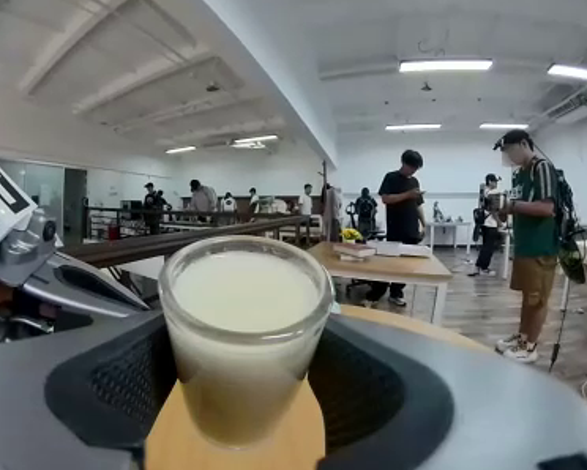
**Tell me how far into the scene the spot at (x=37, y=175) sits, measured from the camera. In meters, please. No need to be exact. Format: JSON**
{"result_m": 3.6}

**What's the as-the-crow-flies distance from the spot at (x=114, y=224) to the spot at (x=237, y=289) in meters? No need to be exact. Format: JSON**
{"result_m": 6.2}

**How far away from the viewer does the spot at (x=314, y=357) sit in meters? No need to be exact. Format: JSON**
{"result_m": 0.1}

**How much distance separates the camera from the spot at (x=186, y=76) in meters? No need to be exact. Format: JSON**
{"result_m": 3.3}

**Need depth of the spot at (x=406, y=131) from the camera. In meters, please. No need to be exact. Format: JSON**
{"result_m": 5.5}

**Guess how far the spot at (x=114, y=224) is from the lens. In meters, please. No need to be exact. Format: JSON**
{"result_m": 4.6}

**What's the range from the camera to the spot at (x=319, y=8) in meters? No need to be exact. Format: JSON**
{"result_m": 2.1}

